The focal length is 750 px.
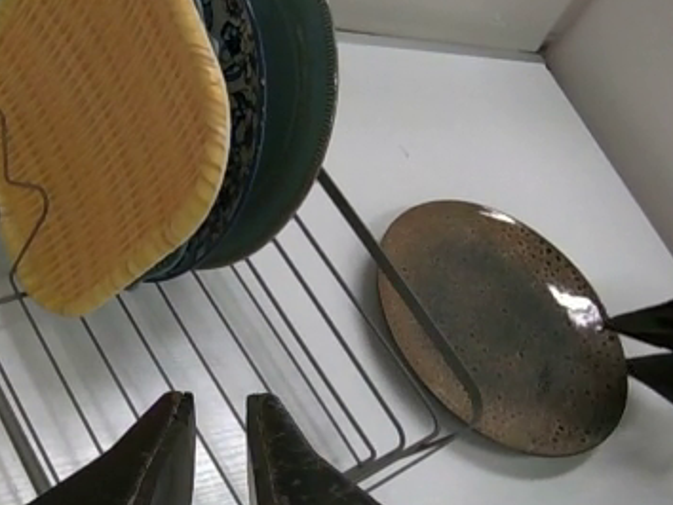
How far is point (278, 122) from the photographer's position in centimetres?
40.7

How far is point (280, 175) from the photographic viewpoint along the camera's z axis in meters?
0.415

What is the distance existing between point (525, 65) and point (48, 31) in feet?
2.238

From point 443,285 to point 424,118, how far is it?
21.9 cm

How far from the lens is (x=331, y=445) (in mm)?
503

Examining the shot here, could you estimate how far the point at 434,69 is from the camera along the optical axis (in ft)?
2.826

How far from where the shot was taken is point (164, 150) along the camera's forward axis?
360 millimetres

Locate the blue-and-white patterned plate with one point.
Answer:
(219,33)

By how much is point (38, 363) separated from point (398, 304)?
282 mm

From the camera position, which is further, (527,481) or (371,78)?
(371,78)

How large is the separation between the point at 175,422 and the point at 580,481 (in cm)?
54.2

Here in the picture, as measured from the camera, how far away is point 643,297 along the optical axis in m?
0.781

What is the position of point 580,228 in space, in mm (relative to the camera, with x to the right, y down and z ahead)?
(248, -22, 803)

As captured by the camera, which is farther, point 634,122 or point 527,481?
point 634,122

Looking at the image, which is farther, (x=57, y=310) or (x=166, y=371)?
(x=166, y=371)

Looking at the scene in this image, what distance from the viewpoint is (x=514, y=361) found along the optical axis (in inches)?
24.93

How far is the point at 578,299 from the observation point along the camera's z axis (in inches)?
27.92

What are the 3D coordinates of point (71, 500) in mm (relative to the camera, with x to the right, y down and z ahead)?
(-32, 30, 84)
